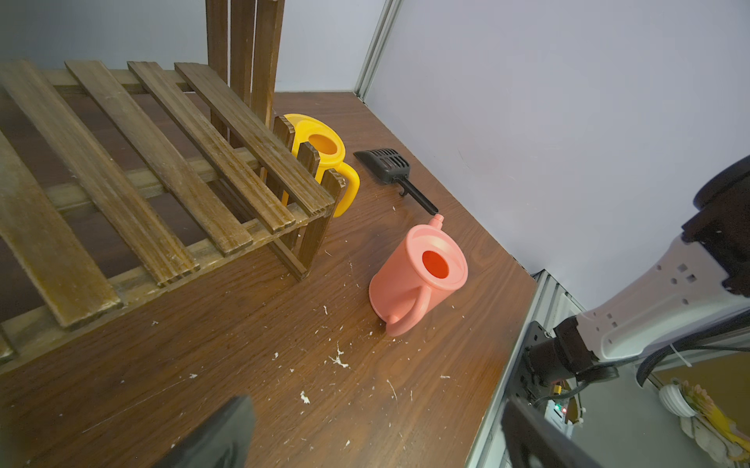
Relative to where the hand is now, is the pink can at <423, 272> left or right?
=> I'd say right.
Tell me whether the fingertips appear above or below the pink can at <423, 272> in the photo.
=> The fingertips appear below the pink can at <423, 272> in the photo.
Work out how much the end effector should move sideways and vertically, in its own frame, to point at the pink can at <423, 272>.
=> It's 0.058 meters to the right and 0.075 meters down in the gripper's frame.
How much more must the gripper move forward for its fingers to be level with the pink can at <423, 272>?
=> It's 0.214 meters.
